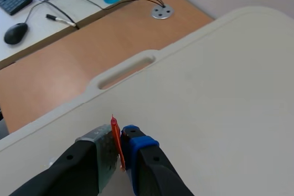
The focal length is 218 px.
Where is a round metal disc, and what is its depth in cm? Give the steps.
Pixel: (159, 11)
Endpoints: (151, 12), (172, 12)
Size in pixels = 172 - 151 = 21 px
True size ≈ 7.3 cm
Depth = focal length × true size / size in pixels = 218 × 7.3 / 21 = 75.8 cm
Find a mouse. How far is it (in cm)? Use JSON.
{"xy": [14, 34], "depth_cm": 73.7}
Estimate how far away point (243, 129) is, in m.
0.27
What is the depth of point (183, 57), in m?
0.33
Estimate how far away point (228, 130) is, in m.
0.27
